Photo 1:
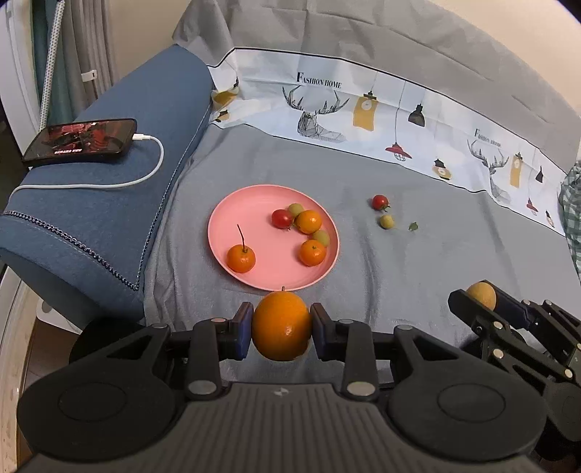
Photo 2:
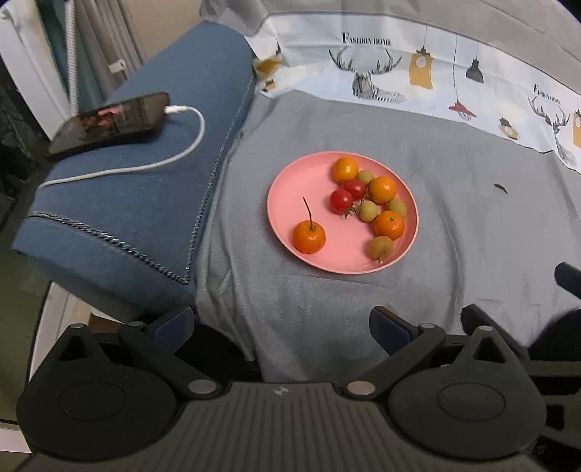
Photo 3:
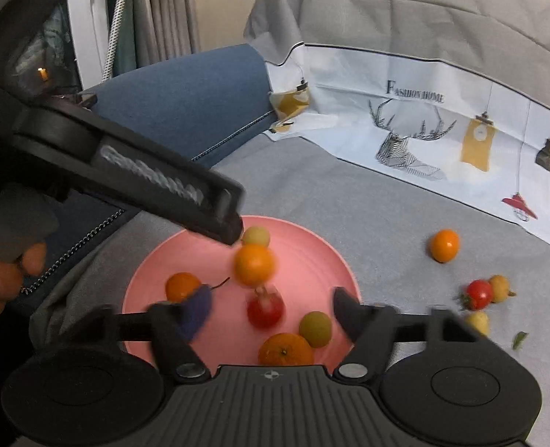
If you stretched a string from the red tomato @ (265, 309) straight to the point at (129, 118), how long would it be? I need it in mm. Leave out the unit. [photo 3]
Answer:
254
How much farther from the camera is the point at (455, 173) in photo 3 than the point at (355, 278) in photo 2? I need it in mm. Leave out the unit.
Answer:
82
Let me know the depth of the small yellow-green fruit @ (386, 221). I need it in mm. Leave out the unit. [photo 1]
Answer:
470
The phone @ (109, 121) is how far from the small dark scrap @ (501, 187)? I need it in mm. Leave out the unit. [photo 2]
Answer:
607
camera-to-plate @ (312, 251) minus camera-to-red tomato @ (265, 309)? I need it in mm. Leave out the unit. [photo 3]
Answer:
54
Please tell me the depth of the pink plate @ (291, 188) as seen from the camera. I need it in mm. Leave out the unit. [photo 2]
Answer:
369
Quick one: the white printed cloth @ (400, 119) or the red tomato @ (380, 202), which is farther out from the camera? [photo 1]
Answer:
white printed cloth
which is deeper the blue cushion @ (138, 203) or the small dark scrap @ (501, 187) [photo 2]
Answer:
small dark scrap
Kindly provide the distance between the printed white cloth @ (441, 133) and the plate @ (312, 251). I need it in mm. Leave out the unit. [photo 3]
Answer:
379
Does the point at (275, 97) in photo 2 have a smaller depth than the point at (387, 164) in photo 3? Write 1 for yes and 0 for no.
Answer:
0
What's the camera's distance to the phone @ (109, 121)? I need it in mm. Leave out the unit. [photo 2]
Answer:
233
